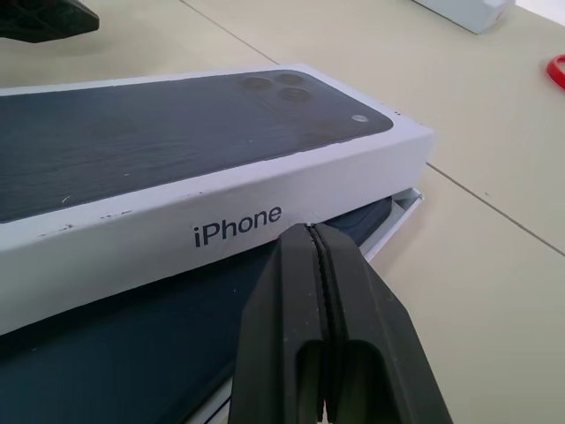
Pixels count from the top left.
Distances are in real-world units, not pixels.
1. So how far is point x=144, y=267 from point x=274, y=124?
7.4cm
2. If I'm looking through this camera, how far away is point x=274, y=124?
13.7cm
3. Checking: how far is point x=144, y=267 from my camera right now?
9.6cm
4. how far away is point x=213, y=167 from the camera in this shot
10.6cm
